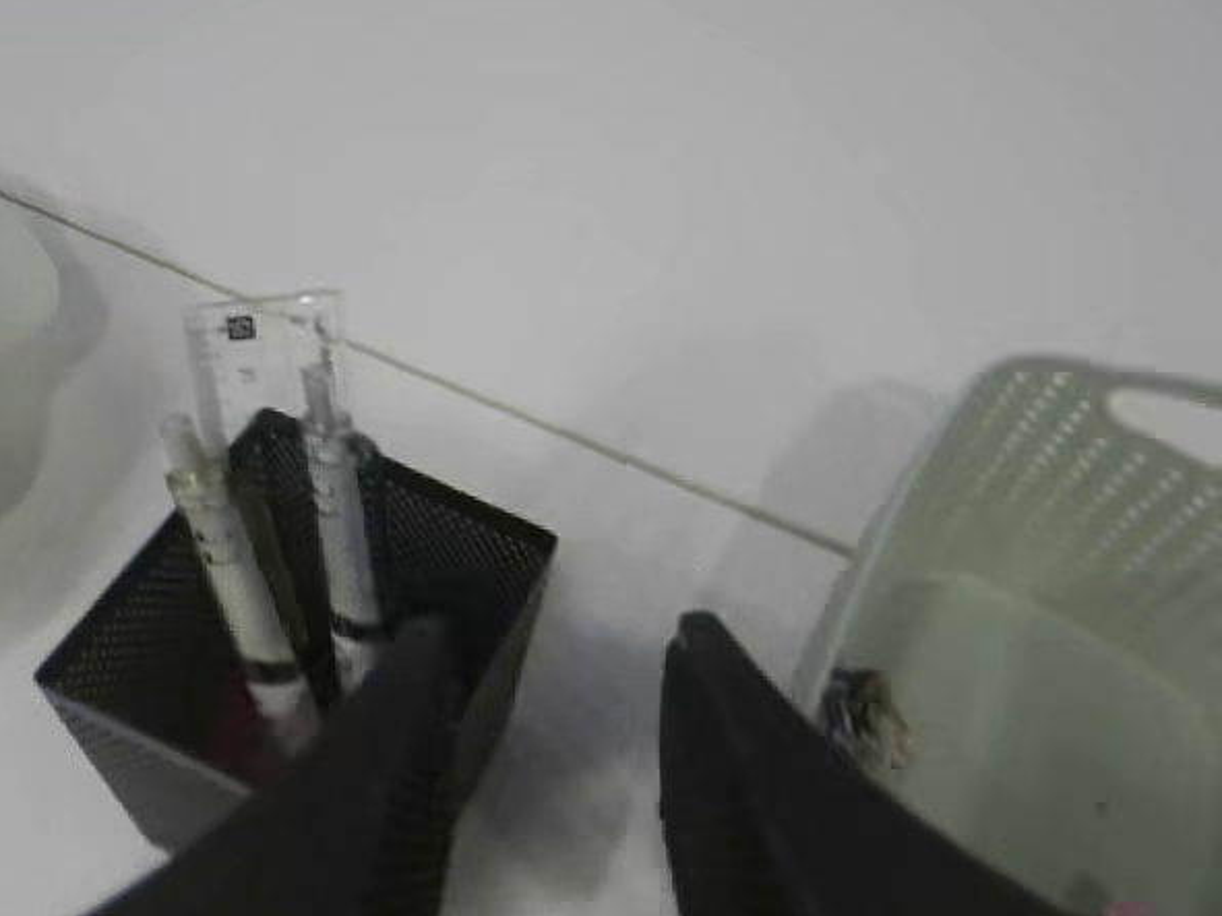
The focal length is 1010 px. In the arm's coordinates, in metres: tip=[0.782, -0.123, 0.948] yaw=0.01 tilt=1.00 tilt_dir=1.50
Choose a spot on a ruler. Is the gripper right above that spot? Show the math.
Ruler: pixel (263, 354)
Spot straight below the gripper: (458, 887)
Error right in the picture: about -0.050 m
Error up in the picture: about 0.082 m
Picture right, in the arm's axes = (cos(yaw), sin(yaw)) = (cos(0.01), sin(0.01)) = (1.000, 0.010)
Picture up, in the arm's axes = (-sin(yaw), cos(yaw)) = (-0.010, 1.000)
Move = error right * picture right + error up * picture up = -0.050 * (1.000, 0.010) + 0.082 * (-0.010, 1.000) = (-0.051, 0.082) m
Target = tip + move = (0.782, -0.123) + (-0.051, 0.082) = (0.731, -0.041) m
Distance to move = sqrt((-0.051)^2 + 0.082^2) = 0.097 m
Lined up (within 0.02 m)? 0.097 >= 0.02, so no
